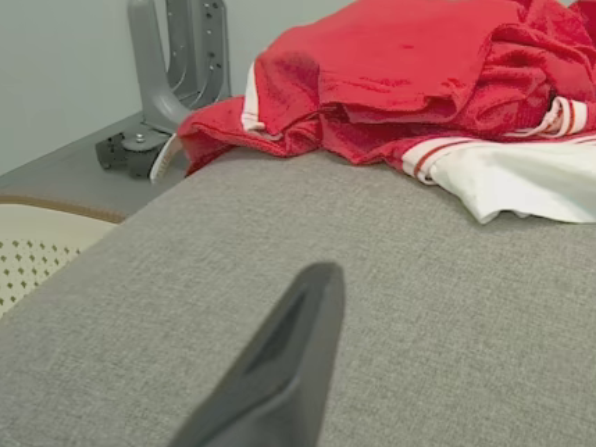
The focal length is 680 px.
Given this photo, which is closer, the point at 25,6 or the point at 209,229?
the point at 209,229

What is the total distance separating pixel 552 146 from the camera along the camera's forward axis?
340 millimetres

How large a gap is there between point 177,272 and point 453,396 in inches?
5.42

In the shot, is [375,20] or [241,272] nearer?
[241,272]

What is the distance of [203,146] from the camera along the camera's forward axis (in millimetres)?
457

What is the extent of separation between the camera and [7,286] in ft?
2.65

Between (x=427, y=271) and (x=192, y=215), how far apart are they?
127 mm

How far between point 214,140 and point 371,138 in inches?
4.40

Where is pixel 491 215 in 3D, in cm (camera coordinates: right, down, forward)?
(9.3, -0.4, 32.1)

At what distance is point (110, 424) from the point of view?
26.3 cm

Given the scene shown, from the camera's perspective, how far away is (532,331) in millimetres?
268

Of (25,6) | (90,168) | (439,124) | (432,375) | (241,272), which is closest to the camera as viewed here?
(432,375)

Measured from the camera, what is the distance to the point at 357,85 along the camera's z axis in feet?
1.24

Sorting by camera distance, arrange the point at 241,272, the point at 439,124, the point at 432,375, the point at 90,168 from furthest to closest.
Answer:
the point at 90,168, the point at 439,124, the point at 241,272, the point at 432,375

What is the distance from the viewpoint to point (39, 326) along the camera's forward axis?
1.016ft

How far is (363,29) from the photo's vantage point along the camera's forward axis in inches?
16.14

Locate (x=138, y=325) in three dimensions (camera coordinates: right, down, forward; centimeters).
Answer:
(-6.3, 4.2, 29.7)

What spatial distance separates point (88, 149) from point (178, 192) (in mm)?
679

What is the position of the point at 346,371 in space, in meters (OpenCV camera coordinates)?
(0.019, 0.057, 0.262)

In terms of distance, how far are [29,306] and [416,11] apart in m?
0.26

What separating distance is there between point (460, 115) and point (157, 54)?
2.458 feet

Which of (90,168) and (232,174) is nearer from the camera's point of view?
(232,174)

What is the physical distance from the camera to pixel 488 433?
0.770 feet
